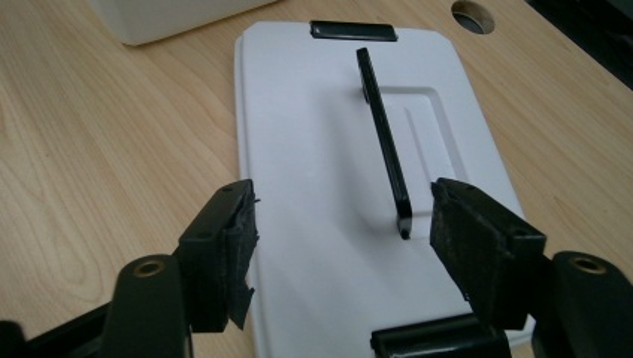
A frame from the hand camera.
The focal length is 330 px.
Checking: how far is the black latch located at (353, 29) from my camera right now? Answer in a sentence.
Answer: The camera is 24.7 cm from the black latch located at (353, 29).
